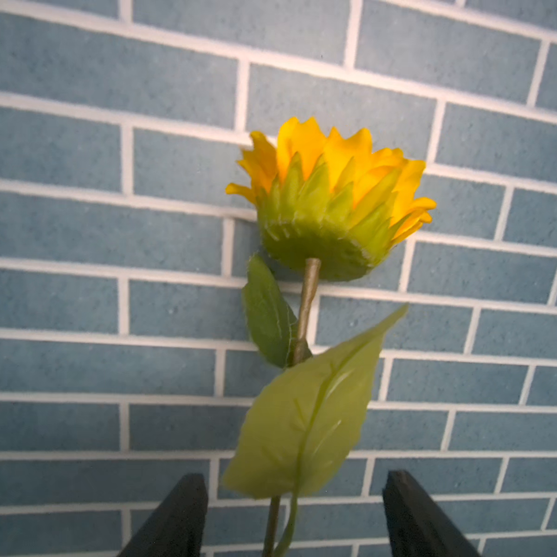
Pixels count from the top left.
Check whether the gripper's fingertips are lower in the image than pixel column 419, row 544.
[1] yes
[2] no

2

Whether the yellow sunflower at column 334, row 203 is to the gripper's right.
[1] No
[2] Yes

2

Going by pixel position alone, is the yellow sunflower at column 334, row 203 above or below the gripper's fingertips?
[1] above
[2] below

1

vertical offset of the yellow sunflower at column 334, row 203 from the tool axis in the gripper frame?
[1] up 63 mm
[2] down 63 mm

1

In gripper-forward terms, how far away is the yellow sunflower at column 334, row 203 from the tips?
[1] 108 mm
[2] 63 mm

2

